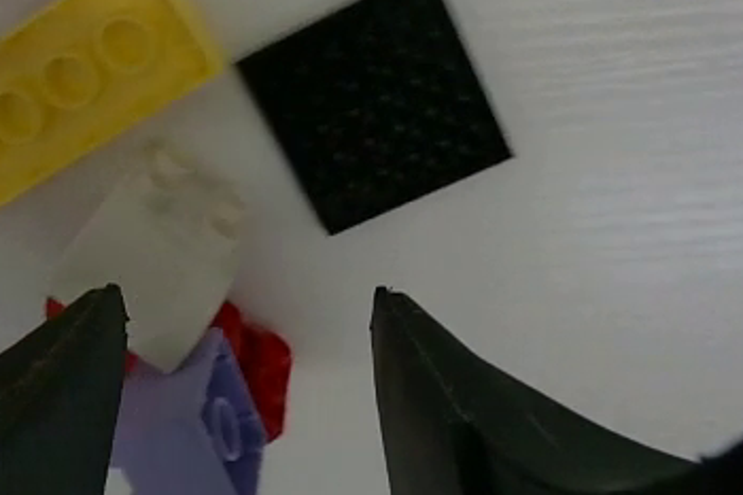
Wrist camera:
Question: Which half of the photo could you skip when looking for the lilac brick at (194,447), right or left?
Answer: Right

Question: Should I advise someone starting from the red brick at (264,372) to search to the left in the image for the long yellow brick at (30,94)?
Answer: Yes

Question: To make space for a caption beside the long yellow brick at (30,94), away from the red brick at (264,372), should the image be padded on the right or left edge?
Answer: Left

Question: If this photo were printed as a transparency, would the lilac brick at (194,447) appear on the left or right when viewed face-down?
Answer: Right

